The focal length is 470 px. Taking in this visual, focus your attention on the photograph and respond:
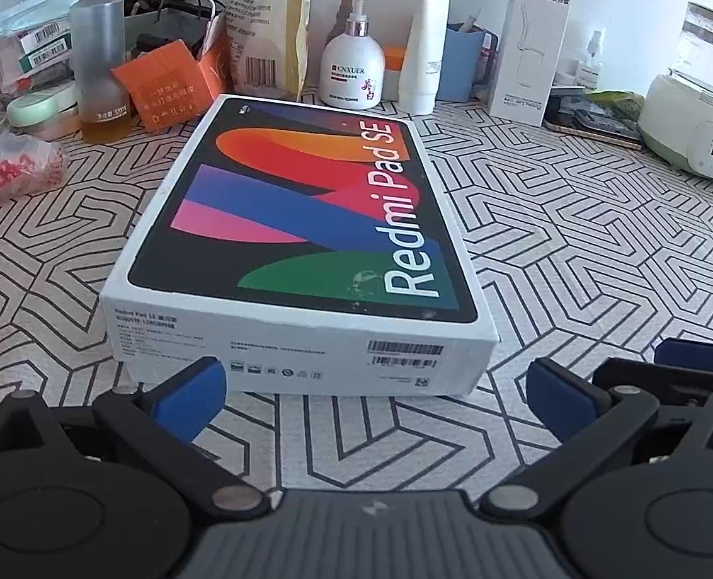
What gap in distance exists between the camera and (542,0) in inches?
17.63

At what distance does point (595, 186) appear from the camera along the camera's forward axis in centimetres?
43.9

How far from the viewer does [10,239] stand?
0.930 feet

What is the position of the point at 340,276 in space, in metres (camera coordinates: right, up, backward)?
(-0.007, 0.006, -0.218)

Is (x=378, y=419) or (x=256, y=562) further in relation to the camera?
(x=378, y=419)

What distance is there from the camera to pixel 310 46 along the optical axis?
0.557 metres

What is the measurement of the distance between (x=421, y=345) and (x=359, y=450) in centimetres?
5.5

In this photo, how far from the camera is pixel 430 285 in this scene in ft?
0.737

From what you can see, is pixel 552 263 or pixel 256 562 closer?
pixel 256 562

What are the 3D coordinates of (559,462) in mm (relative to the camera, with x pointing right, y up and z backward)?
(33, -29, -69)

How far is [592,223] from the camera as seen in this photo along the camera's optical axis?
1.247 ft

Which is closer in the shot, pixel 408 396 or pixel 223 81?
pixel 408 396

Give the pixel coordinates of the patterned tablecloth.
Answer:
[587,253]

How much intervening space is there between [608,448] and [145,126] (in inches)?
18.71

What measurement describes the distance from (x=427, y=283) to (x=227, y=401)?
112 mm

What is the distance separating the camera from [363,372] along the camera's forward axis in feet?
0.701

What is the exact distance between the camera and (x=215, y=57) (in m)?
0.436

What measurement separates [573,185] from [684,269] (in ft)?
0.479
